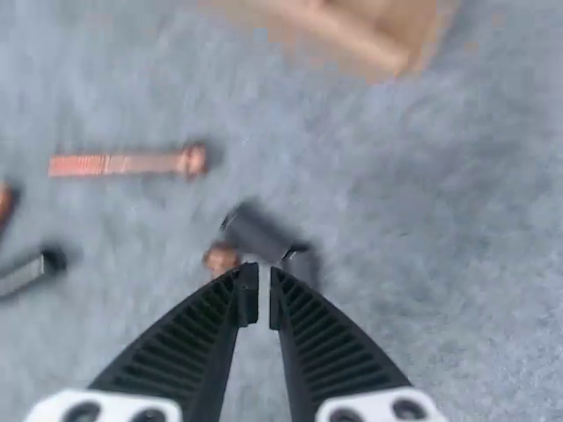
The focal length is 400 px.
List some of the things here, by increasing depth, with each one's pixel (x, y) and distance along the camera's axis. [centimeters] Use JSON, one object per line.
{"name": "cardboard box", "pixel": [378, 40], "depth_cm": 13.9}
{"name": "copper bolt", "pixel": [191, 162], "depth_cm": 19.2}
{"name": "black metallic cylinder", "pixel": [47, 263], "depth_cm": 19.3}
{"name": "black metallic cylinder", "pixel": [245, 228], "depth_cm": 20.0}
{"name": "copper bolt", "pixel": [221, 258], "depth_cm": 20.3}
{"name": "black metallic cylinder", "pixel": [301, 263], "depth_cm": 20.8}

